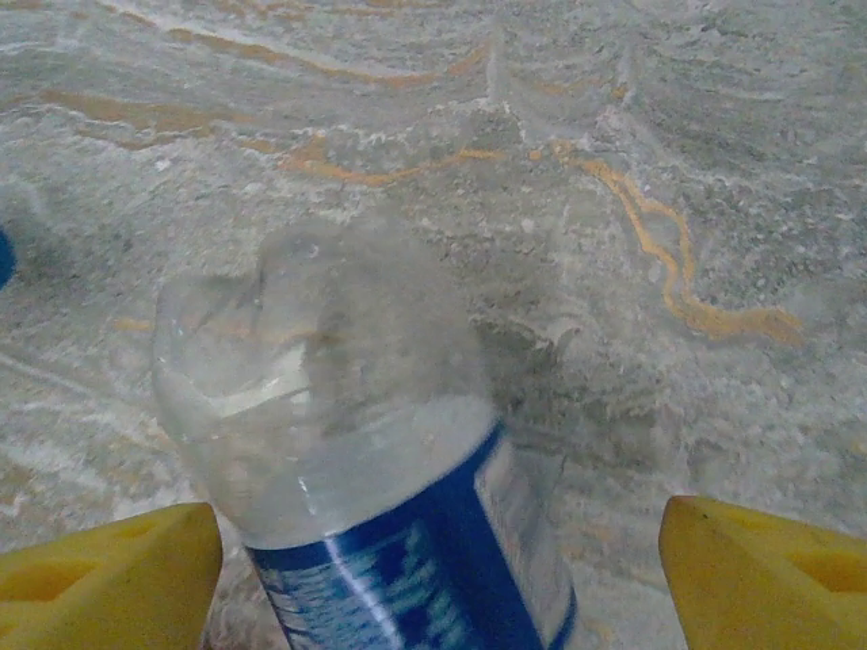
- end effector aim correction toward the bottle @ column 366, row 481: left by 1.2 cm and up by 1.2 cm
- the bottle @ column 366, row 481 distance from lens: 8.6 cm
